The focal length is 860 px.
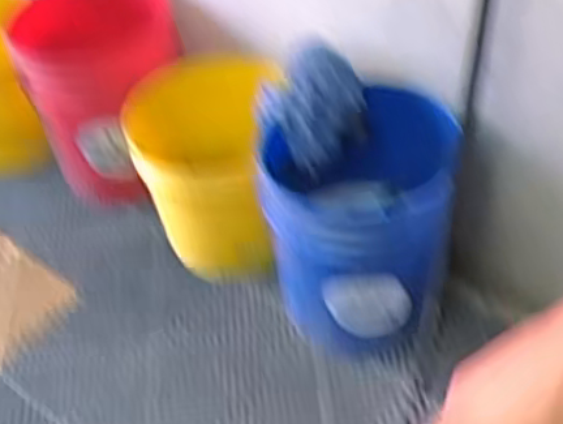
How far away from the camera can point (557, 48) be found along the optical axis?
45.35 inches

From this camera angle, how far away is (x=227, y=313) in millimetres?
1522

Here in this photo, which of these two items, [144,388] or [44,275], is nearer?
[144,388]

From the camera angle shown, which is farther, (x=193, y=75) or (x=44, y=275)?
(x=44, y=275)

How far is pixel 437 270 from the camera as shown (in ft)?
3.942

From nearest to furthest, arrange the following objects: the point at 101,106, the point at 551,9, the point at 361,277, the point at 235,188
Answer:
the point at 551,9, the point at 361,277, the point at 235,188, the point at 101,106

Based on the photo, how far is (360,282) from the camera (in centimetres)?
125.7

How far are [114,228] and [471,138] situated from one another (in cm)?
77.2

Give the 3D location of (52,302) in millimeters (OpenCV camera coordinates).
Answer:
(-423, 166, 1597)

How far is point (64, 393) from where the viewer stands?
1.457 meters

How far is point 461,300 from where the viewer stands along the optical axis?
147.1cm

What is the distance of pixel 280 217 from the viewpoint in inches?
50.07

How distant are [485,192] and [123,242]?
28.64 inches

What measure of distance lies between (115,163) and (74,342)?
352 millimetres

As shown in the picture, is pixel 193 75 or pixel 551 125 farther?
pixel 193 75

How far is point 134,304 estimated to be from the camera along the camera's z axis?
1.576 meters

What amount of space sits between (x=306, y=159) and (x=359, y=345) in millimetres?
311

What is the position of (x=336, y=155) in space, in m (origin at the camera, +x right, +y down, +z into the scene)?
(0.086, -0.087, 1.345)

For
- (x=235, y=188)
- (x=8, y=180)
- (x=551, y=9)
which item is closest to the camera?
(x=551, y=9)

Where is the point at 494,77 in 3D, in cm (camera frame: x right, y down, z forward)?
(28.8, -18.1, 116.2)

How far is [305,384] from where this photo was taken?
4.624ft

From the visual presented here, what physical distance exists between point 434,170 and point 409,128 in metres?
0.078

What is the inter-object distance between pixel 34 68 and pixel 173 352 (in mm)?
554
